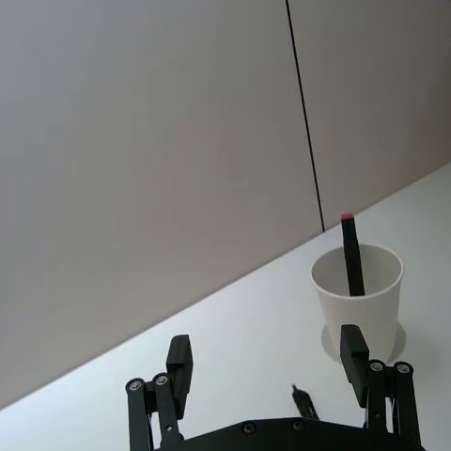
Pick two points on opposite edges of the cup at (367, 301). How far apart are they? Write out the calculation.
Actual size ~ 7.6 cm
Edge pixels: (318, 296), (398, 305)
Size in the image = sqrt((398 - 318)**2 + (305 - 296)**2) = 81 px
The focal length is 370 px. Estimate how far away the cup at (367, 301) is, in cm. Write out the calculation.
Distance = focal length * actual size / size in the image = 370 * 7.6 / 81 = 34.7 cm
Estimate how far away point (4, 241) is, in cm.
40.3
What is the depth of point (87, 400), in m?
0.428
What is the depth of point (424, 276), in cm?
49.4
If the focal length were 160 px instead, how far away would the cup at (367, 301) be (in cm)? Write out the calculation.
Distance = focal length * actual size / size in the image = 160 * 7.6 / 81 = 15.0 cm
